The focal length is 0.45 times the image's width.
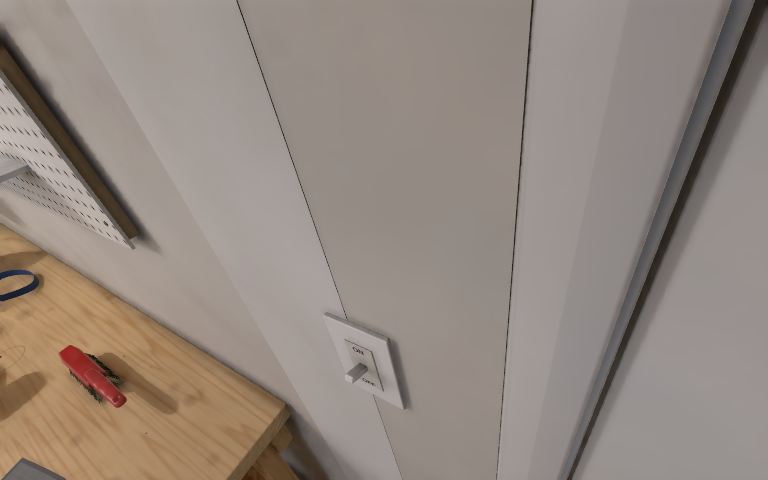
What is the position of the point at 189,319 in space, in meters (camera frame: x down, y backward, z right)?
(0.152, -0.686, -0.371)

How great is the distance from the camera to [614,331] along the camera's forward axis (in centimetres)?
19.4

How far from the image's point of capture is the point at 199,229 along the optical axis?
0.38 metres

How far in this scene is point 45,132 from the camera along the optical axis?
0.40 meters

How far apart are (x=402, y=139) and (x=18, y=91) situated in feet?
1.49

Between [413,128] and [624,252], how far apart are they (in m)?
0.11

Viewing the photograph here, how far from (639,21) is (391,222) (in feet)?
0.46

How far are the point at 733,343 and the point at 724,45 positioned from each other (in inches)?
5.24

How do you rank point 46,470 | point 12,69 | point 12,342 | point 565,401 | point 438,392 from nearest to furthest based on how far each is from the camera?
point 565,401, point 438,392, point 12,69, point 46,470, point 12,342

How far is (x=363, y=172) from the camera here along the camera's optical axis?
0.20 metres

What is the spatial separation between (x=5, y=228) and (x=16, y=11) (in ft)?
5.59

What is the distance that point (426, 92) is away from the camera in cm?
15.4

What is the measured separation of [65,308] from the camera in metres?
0.99

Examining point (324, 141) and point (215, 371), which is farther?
point (215, 371)

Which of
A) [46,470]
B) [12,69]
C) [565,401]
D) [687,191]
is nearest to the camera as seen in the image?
[687,191]

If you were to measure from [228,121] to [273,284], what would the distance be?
177 millimetres

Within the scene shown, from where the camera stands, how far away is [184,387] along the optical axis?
28.50 inches

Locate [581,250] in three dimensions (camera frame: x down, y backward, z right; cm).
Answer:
(0.5, -16.0, 8.8)

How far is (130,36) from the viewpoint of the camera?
241mm

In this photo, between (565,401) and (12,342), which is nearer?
(565,401)

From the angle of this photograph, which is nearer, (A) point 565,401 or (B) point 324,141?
(B) point 324,141

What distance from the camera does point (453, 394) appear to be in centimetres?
30.3

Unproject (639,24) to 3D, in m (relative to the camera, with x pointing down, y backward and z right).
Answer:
(-0.064, -0.106, 0.075)
